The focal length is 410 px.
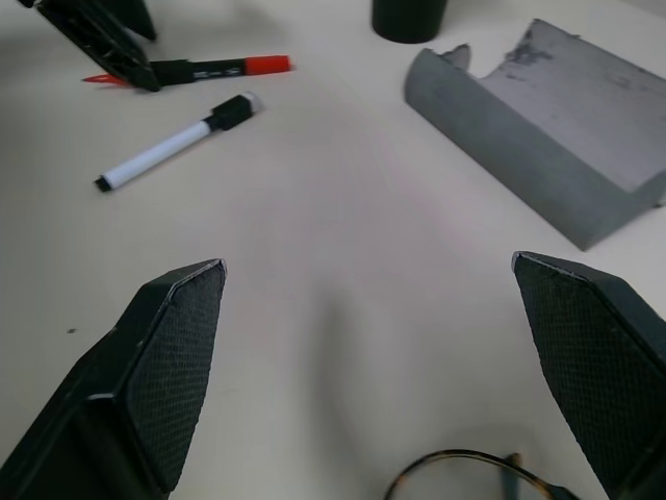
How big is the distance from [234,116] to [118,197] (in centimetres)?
8.3

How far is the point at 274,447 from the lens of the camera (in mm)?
142

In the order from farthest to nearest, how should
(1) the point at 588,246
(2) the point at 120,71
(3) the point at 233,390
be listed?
(2) the point at 120,71 → (1) the point at 588,246 → (3) the point at 233,390

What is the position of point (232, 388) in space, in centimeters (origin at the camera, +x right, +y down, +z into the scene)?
(-3.6, 5.2, 15.5)

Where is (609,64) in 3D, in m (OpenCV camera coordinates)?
(0.171, -0.113, 0.248)

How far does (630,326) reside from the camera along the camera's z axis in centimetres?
6.2

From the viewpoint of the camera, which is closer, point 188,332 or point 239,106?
point 188,332

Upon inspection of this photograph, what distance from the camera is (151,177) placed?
0.228 metres

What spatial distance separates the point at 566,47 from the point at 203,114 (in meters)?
0.240

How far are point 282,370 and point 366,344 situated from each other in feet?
0.116

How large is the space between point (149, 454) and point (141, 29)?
12.89 inches

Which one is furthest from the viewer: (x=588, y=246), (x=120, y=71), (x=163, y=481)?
(x=120, y=71)

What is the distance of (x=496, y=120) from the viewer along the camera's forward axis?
8.57 inches

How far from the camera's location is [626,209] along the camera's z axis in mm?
191

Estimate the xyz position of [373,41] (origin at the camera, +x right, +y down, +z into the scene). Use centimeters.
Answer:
(3.7, -17.1, 33.6)

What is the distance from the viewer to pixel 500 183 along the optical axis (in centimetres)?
23.3

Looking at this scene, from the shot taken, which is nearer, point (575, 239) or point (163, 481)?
point (163, 481)

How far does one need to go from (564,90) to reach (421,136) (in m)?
0.104

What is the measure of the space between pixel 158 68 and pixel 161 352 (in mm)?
264

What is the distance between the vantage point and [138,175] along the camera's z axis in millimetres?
228

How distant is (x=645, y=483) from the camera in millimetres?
60

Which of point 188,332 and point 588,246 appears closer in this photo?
point 188,332

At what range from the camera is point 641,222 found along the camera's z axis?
21.8 cm
